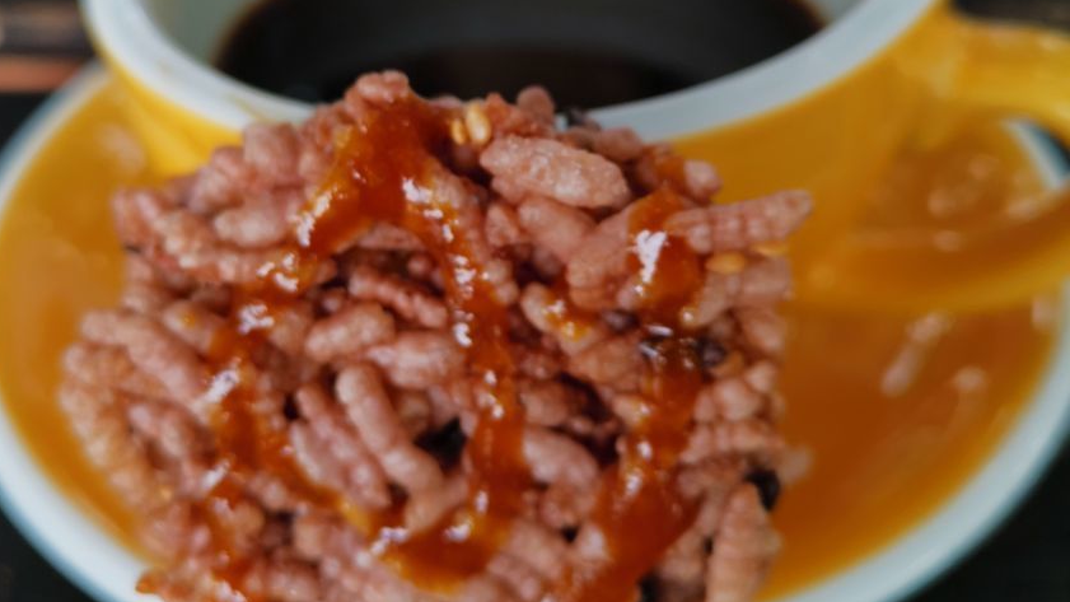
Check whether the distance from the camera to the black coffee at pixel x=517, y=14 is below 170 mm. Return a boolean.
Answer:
false
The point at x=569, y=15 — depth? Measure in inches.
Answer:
11.9 in
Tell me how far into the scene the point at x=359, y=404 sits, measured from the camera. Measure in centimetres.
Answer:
21.5 cm
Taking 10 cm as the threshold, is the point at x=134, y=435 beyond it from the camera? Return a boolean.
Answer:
true
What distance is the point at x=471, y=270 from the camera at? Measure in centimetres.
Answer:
21.3 cm
